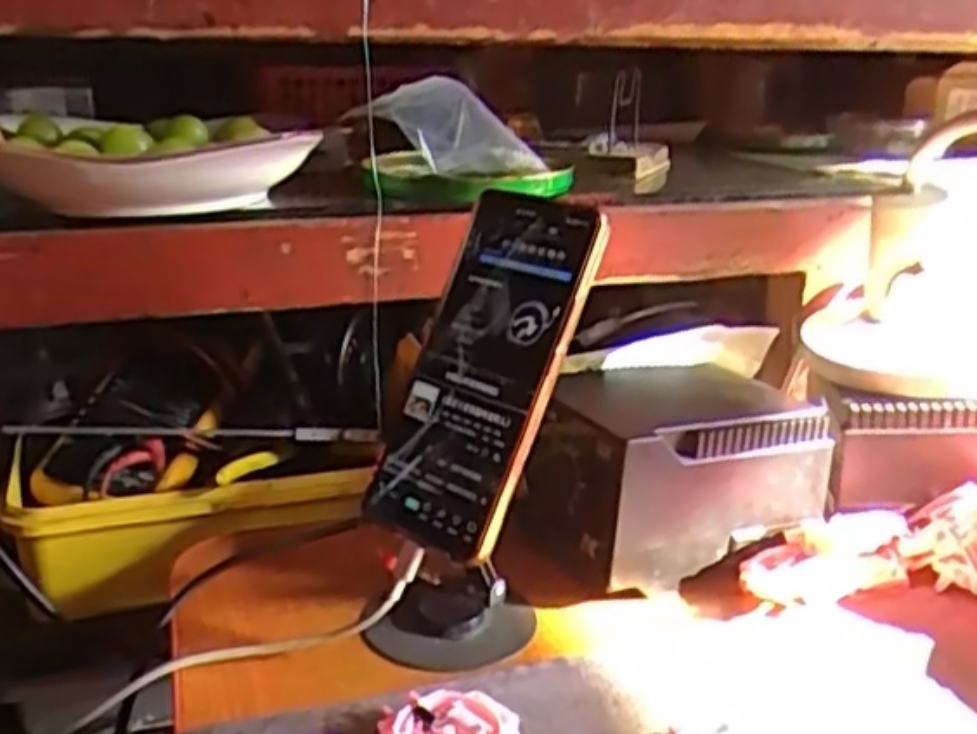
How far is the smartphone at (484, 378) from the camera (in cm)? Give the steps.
Opposite edges: (552, 199), (421, 544)
Real span across the line of sight ~ 16.9 cm
Span in the image = sqrt((552 - 421)**2 + (544 - 199)**2) = 369 px
Focal length ~ 1000 px
Depth = focal length * real span / span in the image = 1000 * 16.9 / 369 = 45.8 cm
